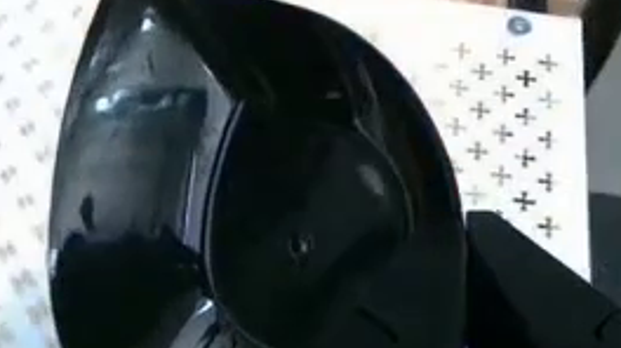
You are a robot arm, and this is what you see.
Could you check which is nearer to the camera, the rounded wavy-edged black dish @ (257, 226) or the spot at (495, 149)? The rounded wavy-edged black dish @ (257, 226)
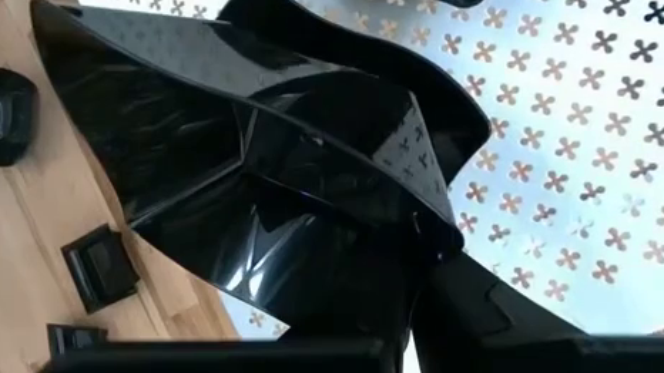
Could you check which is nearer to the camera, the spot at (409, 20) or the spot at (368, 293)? The spot at (368, 293)
